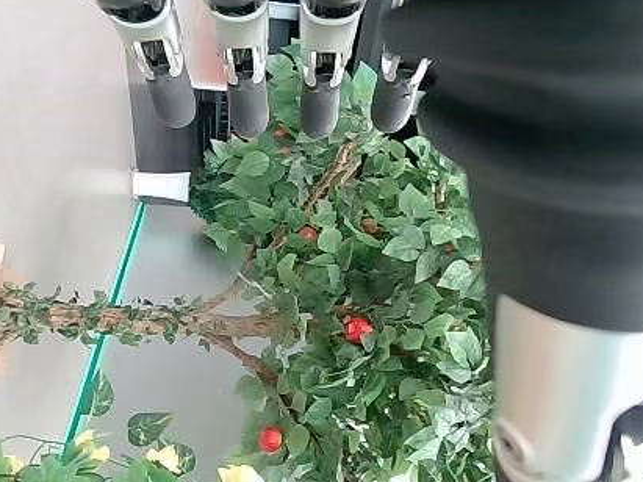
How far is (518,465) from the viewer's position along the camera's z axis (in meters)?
0.07

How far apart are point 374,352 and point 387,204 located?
1.402 ft

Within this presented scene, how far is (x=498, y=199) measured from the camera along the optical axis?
0.206ft

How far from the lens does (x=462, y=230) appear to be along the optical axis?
0.89 meters

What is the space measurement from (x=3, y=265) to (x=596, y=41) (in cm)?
173.5

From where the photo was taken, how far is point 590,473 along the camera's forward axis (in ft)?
0.23

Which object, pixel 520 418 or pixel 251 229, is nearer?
pixel 520 418

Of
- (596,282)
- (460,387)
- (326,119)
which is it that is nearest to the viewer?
(596,282)

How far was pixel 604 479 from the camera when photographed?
0.229 feet

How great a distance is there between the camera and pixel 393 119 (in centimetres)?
17.9

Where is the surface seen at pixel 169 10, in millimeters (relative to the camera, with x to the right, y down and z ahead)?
(-39, -60, 130)

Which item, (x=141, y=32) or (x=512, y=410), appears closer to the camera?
(x=512, y=410)

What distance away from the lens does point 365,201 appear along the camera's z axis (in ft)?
3.88

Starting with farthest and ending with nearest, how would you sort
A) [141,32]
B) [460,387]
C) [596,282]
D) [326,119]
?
1. [460,387]
2. [326,119]
3. [141,32]
4. [596,282]

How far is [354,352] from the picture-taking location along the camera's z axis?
0.87m

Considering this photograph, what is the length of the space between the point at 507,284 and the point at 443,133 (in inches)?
0.86

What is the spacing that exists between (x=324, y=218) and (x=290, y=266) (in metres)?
0.14

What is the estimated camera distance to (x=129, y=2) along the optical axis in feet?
0.36

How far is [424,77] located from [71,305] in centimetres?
135.3

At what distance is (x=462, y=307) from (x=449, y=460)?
23.9 centimetres

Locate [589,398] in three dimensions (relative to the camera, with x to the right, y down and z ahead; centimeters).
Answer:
(3.5, 2.1, 6.4)

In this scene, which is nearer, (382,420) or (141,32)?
(141,32)

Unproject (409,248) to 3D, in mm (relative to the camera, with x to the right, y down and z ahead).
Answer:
(158, 13, 898)
